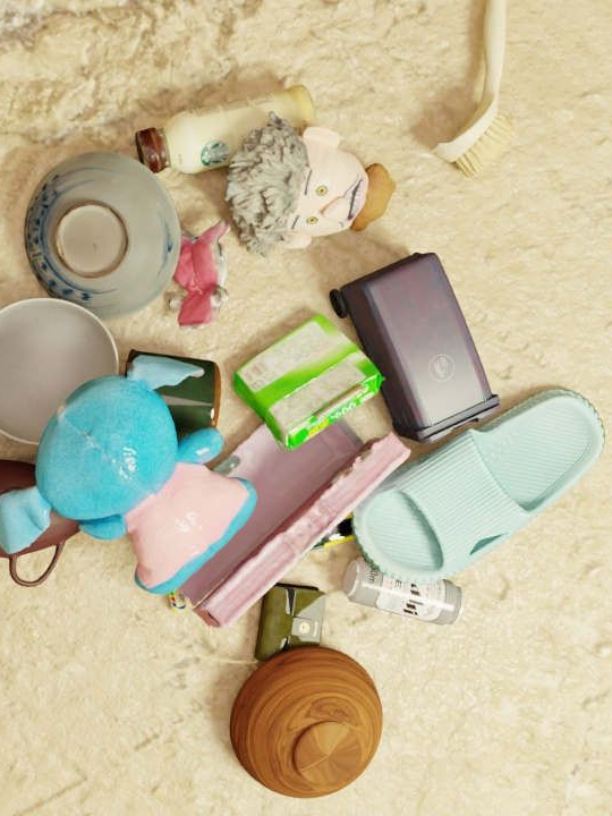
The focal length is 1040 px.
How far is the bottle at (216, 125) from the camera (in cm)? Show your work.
Edges: (136, 156), (314, 111)
Actual span ≈ 16.8 cm
Span in pixels = √((314 - 136)² + (156 - 111)²) = 184 px
Depth = focal length · actual span / span in pixels = 1040 · 16.8 / 184 = 95.0 cm
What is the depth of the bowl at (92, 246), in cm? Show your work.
Edges: (102, 151), (102, 319)
Actual span ≈ 14.9 cm
Span in pixels = 319 - 151 = 168 px
Depth = focal length · actual span / span in pixels = 1040 · 14.9 / 168 = 92.2 cm
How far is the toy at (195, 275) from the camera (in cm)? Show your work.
Edges: (207, 229), (202, 327)
Actual span ≈ 9.1 cm
Span in pixels = √((207 - 202)² + (327 - 229)²) = 98 px
Depth = focal length · actual span / span in pixels = 1040 · 9.1 / 98 = 96.6 cm
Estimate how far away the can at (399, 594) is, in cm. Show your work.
Edges: (344, 576), (462, 607)
Actual span ≈ 11.6 cm
Span in pixels = √((462 - 344)² + (607 - 576)²) = 122 px
Depth = focal length · actual span / span in pixels = 1040 · 11.6 / 122 = 98.9 cm
